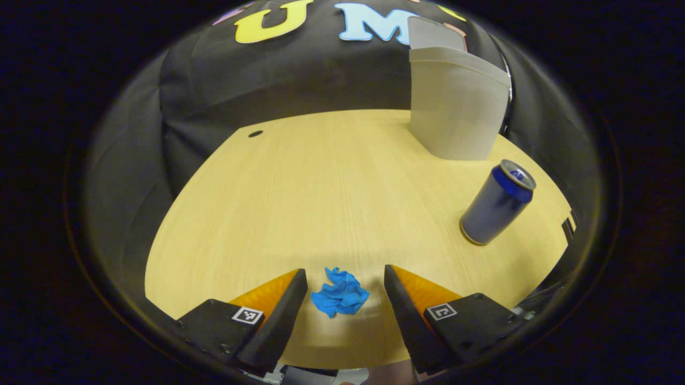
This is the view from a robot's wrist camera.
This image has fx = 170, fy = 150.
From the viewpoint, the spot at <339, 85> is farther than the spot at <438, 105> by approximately 30.1 centimeters.
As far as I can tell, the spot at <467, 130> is 26.5 centimeters from the camera.
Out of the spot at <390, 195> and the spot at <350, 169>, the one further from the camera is the spot at <350, 169>.
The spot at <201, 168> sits 38.8 centimeters from the camera.
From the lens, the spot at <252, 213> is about 24.6 centimeters away.
